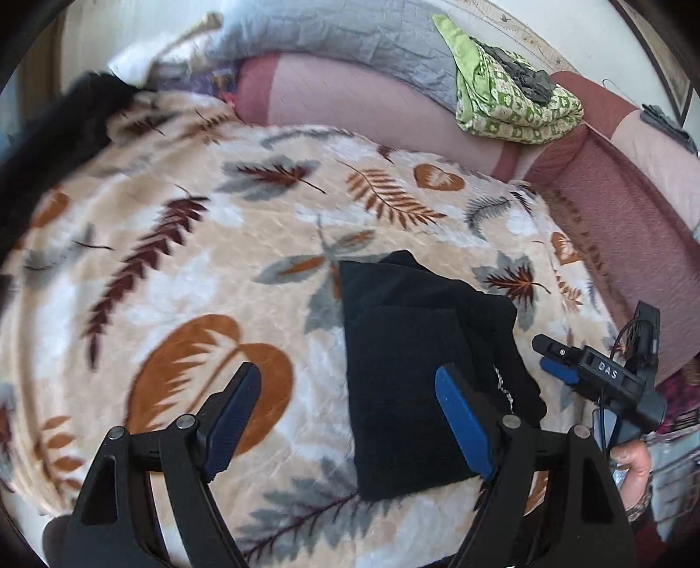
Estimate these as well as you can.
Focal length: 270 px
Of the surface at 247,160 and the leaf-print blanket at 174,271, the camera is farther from the surface at 247,160.
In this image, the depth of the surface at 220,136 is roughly 40.4 cm.
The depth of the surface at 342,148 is 46.0 cm.
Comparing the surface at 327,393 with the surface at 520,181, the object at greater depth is the surface at 520,181.
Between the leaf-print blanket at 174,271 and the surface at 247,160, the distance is 23.7 cm.
